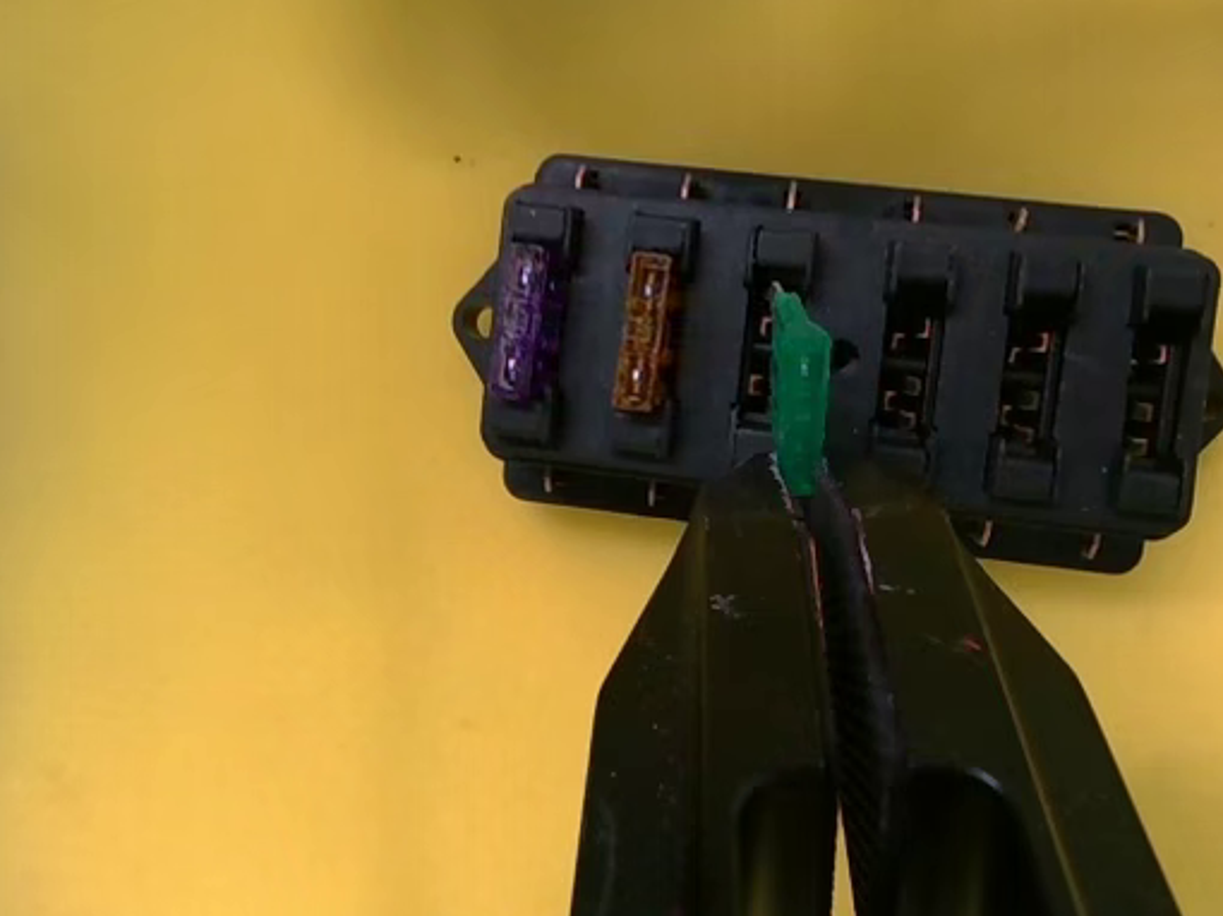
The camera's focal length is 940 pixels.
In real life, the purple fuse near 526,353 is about 2.0 cm long.
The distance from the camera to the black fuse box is 11.5 cm.
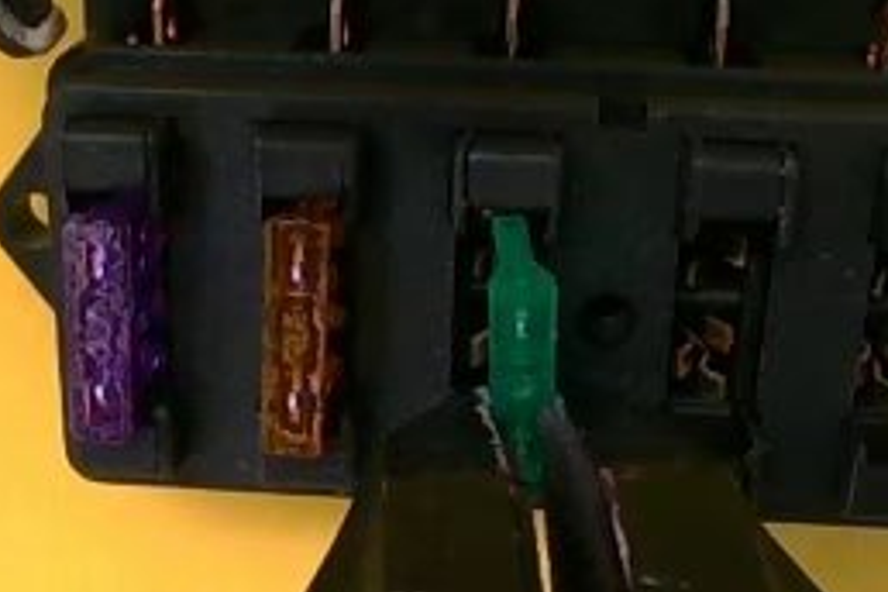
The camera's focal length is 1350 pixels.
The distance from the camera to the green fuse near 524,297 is 10.2 cm.
